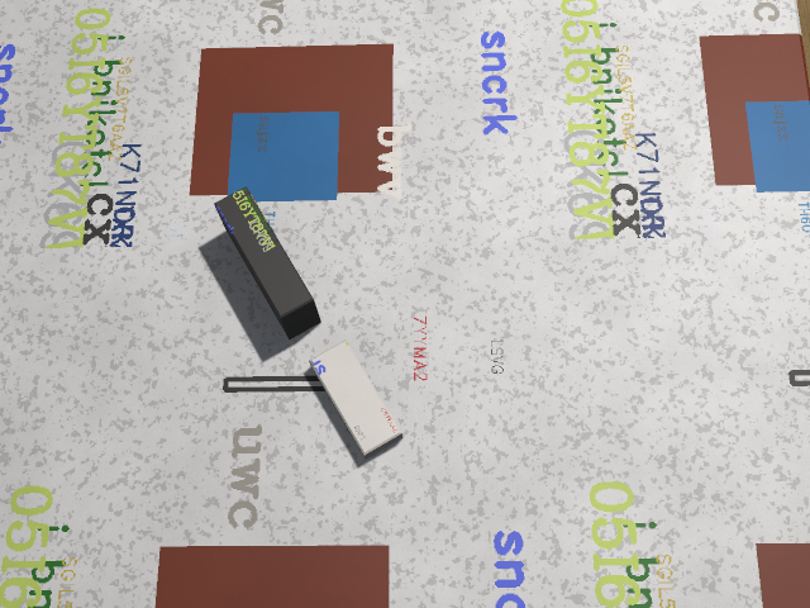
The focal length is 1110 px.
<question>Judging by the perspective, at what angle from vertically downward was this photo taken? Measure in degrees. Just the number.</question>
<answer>22</answer>
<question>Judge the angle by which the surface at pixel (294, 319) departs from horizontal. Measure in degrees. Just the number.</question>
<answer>90</answer>
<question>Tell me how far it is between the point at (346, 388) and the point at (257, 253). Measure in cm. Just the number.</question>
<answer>7.1</answer>
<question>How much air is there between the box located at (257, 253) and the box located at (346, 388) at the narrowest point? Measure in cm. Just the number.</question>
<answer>1.6</answer>
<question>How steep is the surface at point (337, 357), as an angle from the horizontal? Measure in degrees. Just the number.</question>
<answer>0</answer>
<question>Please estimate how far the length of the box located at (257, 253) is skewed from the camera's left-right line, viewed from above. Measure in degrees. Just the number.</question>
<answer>60</answer>
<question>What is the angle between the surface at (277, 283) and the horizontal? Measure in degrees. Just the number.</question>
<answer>0</answer>
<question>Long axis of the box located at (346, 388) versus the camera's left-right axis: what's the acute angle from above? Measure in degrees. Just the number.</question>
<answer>60</answer>
